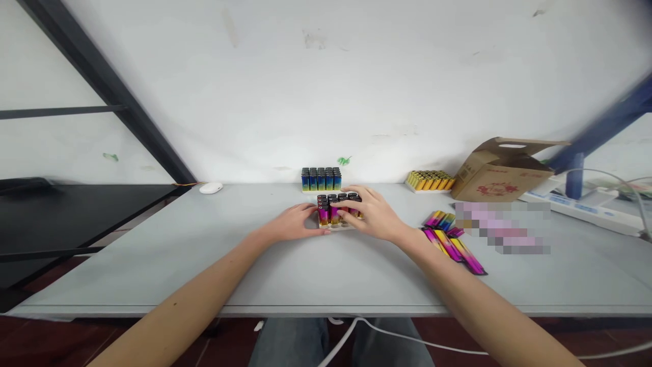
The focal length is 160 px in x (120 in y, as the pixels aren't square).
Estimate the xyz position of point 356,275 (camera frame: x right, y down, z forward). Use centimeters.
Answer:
(4.6, 20.0, 26.9)

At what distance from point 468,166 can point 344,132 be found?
36.0 centimetres

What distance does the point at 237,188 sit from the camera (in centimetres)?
52.0

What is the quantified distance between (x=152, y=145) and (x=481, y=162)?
84.3cm

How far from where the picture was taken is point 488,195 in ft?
1.429

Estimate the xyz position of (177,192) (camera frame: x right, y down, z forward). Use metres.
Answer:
(-0.465, 0.036, 0.495)

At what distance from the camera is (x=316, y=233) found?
1.089 ft

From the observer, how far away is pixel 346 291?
0.252m

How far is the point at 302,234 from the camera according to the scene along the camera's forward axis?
12.48 inches

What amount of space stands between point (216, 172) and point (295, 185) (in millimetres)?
268

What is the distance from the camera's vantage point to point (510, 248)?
34.6 centimetres

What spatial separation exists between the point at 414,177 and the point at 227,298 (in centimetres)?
54.2

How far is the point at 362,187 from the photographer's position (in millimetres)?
308

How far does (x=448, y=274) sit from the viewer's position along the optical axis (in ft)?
0.705

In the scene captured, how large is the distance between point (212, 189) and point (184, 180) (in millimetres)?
132

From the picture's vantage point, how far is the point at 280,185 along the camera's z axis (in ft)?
1.755

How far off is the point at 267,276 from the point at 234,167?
0.429 metres

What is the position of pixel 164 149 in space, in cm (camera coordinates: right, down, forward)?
(-45.2, -12.5, 44.4)
